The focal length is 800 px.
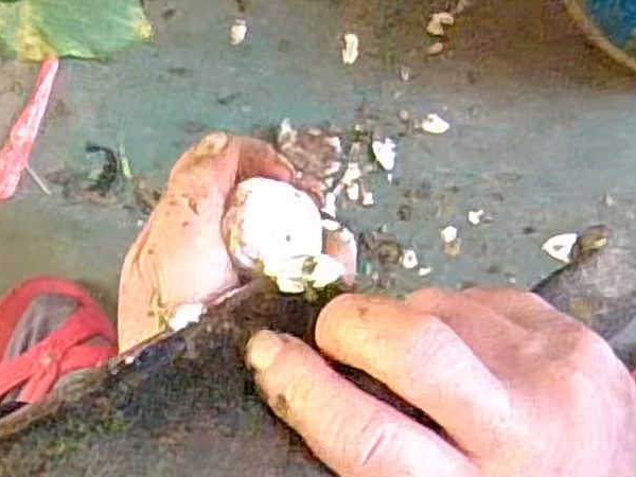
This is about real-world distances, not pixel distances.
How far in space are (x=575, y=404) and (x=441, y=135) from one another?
0.37 metres

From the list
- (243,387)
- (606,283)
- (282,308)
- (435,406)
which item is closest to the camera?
(435,406)

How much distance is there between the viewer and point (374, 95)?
1.790 feet

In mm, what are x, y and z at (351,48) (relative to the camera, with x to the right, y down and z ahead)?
(23, -131, 551)

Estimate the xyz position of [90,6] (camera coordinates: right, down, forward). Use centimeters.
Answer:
(-15.6, -15.9, 54.1)

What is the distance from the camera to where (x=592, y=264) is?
0.901 ft

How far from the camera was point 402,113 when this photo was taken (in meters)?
0.54

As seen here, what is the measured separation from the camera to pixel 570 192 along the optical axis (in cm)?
54.2

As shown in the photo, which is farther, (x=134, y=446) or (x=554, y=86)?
(x=554, y=86)

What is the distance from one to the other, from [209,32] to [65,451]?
0.41 meters

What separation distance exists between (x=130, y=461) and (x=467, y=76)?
0.43m

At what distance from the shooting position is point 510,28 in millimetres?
555

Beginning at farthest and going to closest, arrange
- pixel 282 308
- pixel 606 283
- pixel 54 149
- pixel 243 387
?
pixel 54 149 → pixel 606 283 → pixel 282 308 → pixel 243 387

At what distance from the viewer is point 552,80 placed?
1.824 feet

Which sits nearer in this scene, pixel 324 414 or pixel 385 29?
pixel 324 414

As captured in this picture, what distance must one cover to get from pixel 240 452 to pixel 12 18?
44.3cm

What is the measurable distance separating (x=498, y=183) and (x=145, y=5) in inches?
10.68

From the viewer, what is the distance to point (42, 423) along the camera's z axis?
184mm

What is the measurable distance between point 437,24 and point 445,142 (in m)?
0.08

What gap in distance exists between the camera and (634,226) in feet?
1.79

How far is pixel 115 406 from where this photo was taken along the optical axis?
0.629 ft

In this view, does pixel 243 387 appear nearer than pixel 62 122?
Yes

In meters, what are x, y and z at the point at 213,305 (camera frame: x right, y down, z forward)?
(-0.029, 0.019, 0.221)
